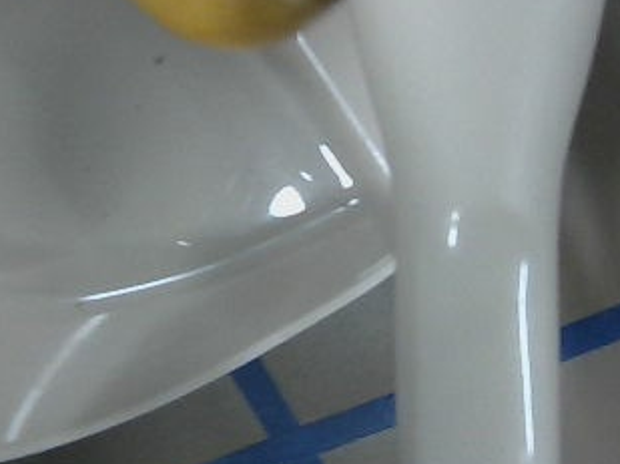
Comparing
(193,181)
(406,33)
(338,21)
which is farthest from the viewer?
(193,181)

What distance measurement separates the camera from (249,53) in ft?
0.70

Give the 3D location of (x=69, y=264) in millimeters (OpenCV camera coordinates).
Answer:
(-61, 8, 244)

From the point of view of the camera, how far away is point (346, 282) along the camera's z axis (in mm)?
215

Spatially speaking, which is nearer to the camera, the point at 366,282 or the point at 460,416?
the point at 460,416

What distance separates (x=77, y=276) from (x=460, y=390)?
0.474 ft

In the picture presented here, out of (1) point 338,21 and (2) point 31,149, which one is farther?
(2) point 31,149

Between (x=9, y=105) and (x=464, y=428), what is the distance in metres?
0.15

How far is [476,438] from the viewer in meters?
0.12

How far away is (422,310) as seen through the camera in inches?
4.96

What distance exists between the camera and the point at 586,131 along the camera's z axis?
0.689 ft

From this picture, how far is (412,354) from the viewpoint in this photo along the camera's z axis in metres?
0.13

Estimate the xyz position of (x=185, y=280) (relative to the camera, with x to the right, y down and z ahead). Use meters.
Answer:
(-0.031, 0.012, 0.240)

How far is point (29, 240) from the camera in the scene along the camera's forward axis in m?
0.24

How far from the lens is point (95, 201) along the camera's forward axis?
0.773ft

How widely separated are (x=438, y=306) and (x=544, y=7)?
4.2 centimetres

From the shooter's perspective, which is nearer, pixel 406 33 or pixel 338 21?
pixel 406 33

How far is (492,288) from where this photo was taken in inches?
4.84

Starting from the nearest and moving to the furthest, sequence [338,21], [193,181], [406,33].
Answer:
[406,33], [338,21], [193,181]

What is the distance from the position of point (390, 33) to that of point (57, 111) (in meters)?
0.13

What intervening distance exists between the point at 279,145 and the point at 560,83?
0.356 ft

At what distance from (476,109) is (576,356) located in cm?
13.1

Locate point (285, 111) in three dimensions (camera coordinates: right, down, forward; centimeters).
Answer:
(-0.6, -2.8, 21.9)
